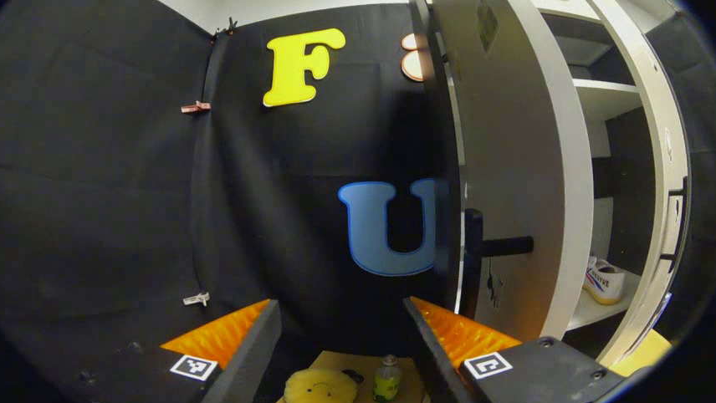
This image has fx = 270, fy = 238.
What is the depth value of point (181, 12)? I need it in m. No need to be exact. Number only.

0.61

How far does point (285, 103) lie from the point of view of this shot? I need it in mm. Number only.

807

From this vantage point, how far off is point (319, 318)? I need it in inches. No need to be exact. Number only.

33

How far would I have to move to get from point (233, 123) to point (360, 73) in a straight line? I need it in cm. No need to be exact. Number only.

46

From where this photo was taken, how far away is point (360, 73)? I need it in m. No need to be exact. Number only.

0.78

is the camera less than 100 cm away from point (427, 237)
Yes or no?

Yes

